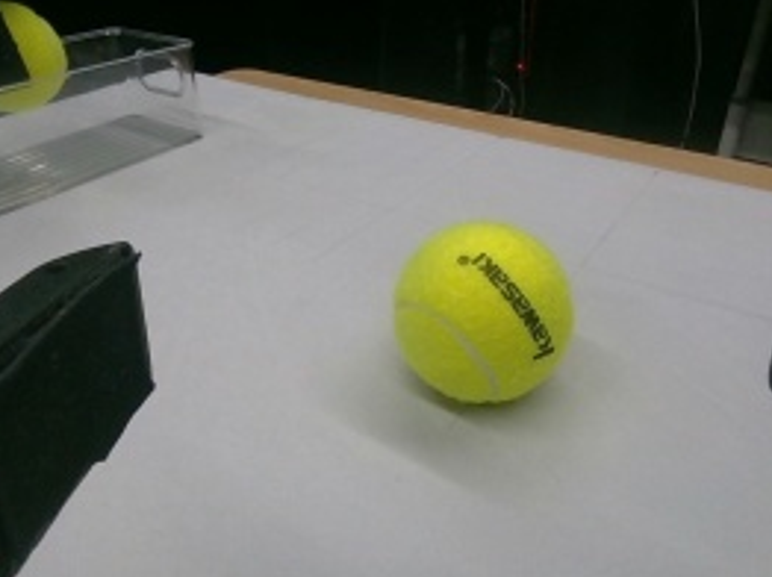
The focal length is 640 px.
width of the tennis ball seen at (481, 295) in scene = 0.061 metres
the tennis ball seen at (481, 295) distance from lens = 0.209 metres
